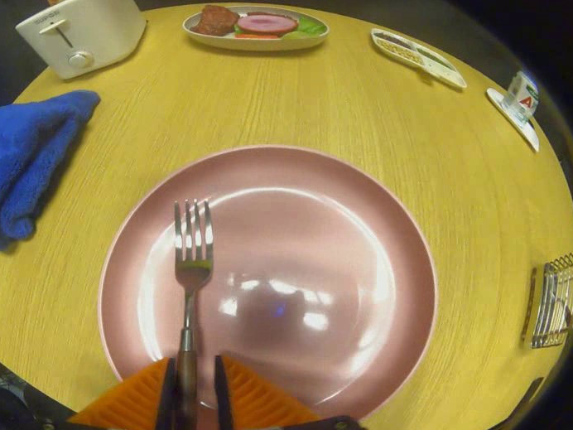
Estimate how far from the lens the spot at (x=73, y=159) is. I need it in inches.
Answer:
approx. 7.3 inches
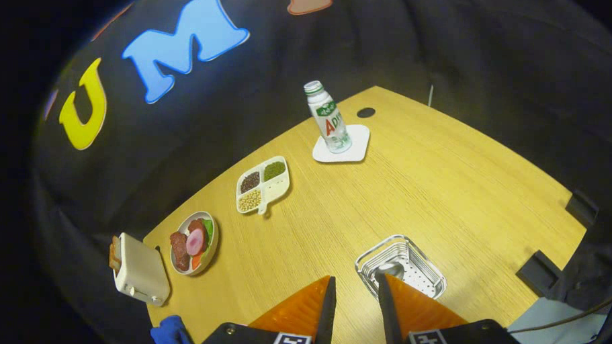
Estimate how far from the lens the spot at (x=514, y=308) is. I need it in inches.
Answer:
approx. 5.2 inches
